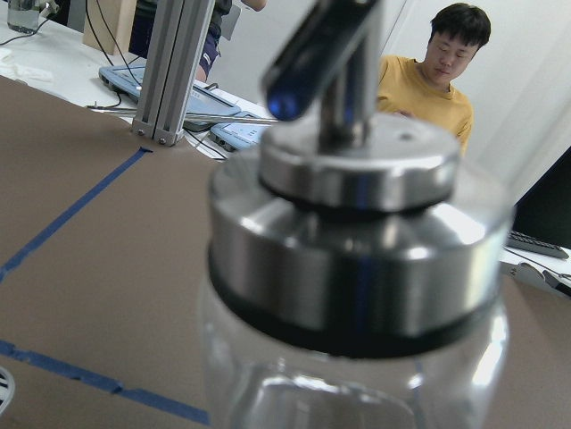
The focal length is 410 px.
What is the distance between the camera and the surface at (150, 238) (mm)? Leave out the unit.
429

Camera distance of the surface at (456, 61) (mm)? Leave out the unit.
1530

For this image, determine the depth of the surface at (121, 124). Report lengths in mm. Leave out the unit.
597

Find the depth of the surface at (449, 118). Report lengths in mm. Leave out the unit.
1648

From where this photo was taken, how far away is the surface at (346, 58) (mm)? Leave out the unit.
229

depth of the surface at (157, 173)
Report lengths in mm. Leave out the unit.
534

